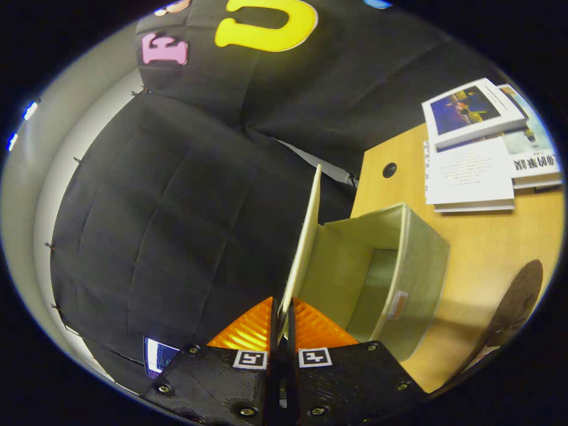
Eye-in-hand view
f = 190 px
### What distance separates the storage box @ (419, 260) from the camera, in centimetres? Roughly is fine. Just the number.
20

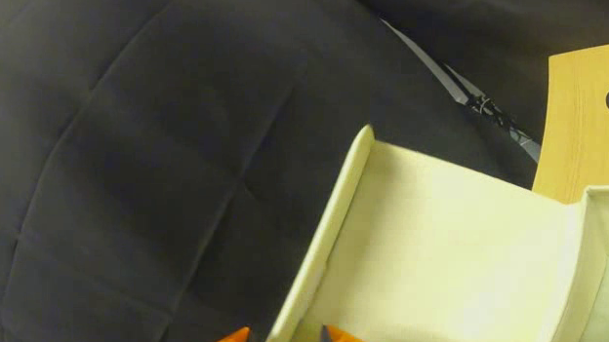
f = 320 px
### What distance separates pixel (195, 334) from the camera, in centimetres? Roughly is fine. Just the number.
56

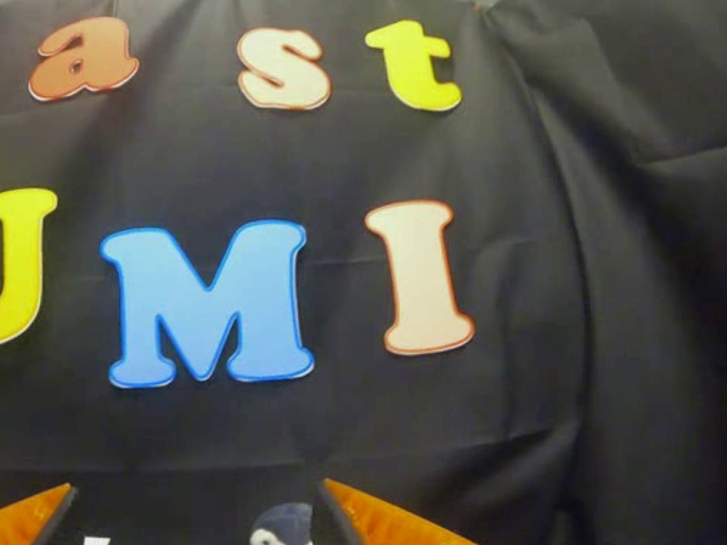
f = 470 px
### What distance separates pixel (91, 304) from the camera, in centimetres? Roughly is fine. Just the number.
71

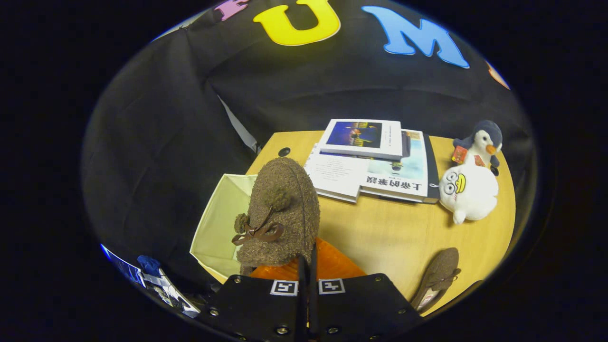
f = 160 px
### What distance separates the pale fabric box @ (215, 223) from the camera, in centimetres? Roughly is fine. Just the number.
34

